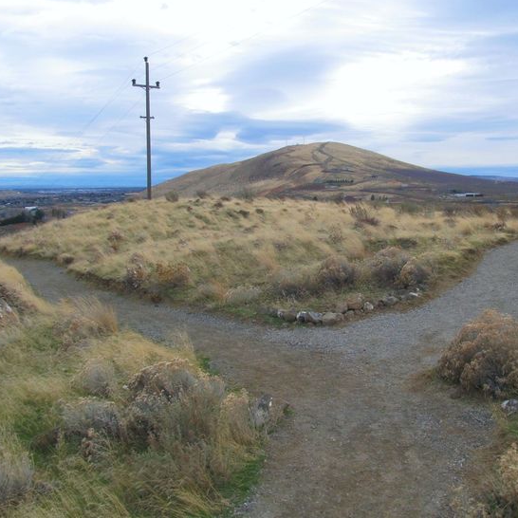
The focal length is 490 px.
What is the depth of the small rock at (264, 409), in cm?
521.5
